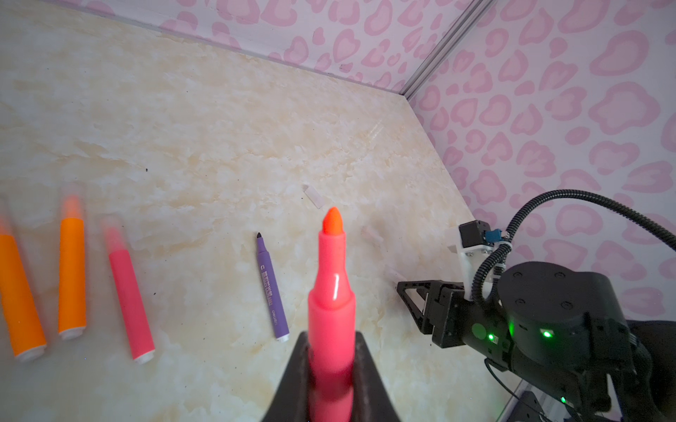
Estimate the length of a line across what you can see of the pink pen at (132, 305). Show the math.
Physical span ≈ 14.0 cm
Edge pixels: (111, 215), (145, 361)
Span in the image = √((145 − 111)² + (361 − 215)²) = 150 px
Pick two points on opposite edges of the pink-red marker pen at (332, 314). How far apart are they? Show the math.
Physical span ≈ 1.4 cm
Edge pixels: (308, 314), (355, 314)
Span in the image = 355 − 308 = 47 px
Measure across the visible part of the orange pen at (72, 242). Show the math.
Physical span ≈ 14.0 cm
Edge pixels: (72, 184), (72, 338)
Span in the image = 338 − 184 = 154 px
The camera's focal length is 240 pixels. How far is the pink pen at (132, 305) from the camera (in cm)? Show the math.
Depth = focal length × physical span ÷ span in the image = 240 × 14.0 ÷ 150 = 22.4 cm
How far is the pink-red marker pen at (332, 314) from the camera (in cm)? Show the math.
Depth = focal length × physical span ÷ span in the image = 240 × 1.4 ÷ 47 = 7.1 cm
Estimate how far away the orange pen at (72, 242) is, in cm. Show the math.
Depth = focal length × physical span ÷ span in the image = 240 × 14.0 ÷ 154 = 21.8 cm
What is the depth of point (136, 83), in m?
0.32
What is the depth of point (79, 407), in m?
0.18
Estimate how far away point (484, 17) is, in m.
0.61
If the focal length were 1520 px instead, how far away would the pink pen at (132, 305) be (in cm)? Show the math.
Depth = focal length × physical span ÷ span in the image = 1520 × 14.0 ÷ 150 = 141.9 cm
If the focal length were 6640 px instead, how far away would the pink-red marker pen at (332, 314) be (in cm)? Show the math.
Depth = focal length × physical span ÷ span in the image = 6640 × 1.4 ÷ 47 = 197.8 cm
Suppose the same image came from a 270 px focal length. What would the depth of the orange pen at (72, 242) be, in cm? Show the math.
Depth = focal length × physical span ÷ span in the image = 270 × 14.0 ÷ 154 = 24.5 cm
